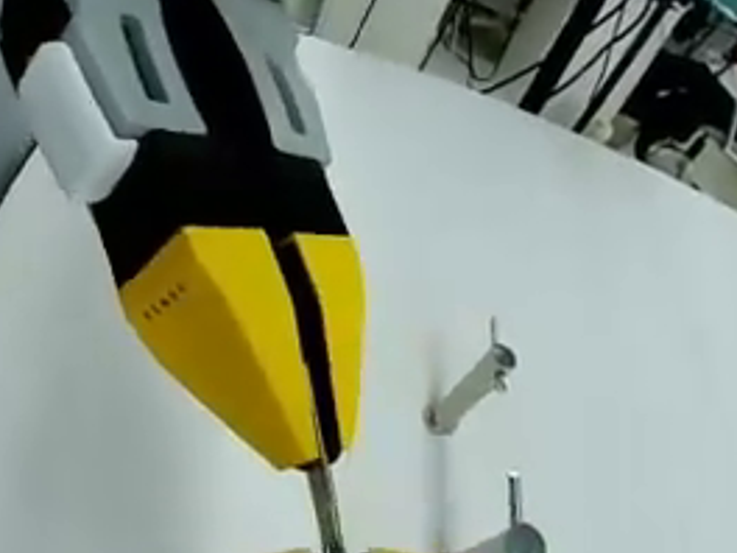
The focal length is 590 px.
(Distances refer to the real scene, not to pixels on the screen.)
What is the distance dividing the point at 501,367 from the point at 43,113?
0.202 metres

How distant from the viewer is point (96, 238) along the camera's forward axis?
0.942ft

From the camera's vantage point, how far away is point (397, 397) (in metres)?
0.294

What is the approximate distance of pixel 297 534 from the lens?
0.754 ft

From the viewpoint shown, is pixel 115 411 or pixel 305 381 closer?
pixel 305 381

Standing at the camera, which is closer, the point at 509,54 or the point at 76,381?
the point at 76,381

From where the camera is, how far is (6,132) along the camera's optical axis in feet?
0.967

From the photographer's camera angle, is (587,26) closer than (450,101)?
No

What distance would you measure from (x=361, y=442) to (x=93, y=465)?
0.400 ft

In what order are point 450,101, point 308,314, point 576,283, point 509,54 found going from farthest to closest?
1. point 509,54
2. point 450,101
3. point 576,283
4. point 308,314

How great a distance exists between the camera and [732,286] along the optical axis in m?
0.519

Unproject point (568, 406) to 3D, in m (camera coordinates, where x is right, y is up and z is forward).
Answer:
(0.120, -0.076, 0.332)

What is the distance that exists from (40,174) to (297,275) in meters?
0.257

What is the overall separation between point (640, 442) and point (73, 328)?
1.088ft

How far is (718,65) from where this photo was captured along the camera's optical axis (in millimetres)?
1961

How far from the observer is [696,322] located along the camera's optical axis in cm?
44.8

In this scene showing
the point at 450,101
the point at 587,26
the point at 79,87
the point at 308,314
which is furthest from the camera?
the point at 587,26

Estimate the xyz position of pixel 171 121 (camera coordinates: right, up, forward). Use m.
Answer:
(-0.037, 0.030, 0.107)

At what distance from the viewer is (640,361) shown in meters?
0.384

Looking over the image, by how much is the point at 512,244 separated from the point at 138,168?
0.341m

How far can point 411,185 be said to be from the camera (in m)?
0.412

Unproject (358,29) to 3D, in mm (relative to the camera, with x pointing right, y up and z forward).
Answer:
(-20, 900, 2026)

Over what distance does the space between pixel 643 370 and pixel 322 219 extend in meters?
0.329
